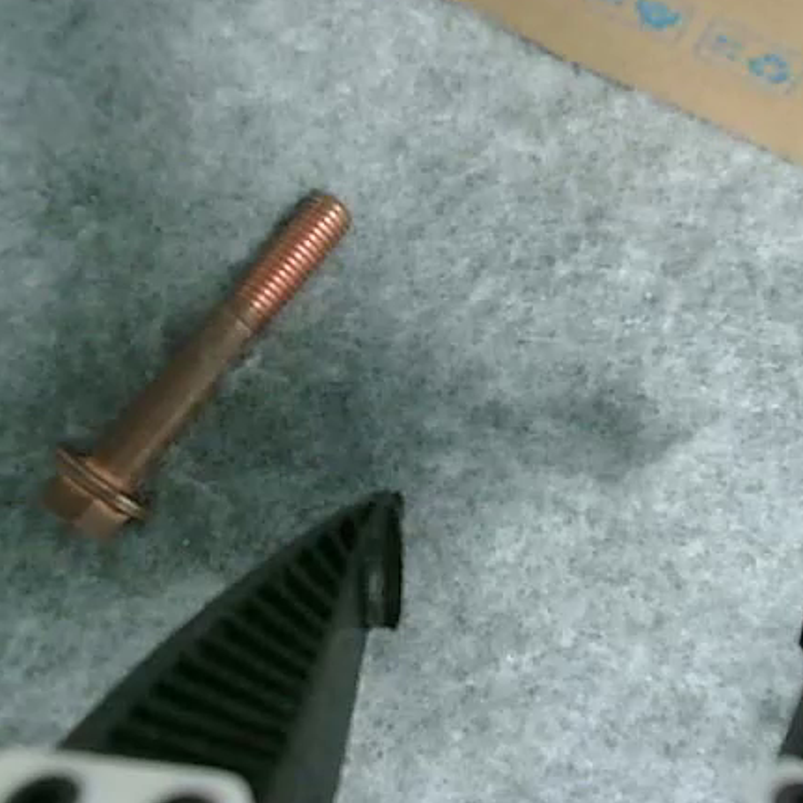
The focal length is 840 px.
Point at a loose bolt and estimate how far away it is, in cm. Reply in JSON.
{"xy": [192, 369], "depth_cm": 15.0}
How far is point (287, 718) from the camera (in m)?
0.086
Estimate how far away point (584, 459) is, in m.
0.158
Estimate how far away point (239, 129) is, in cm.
16.6
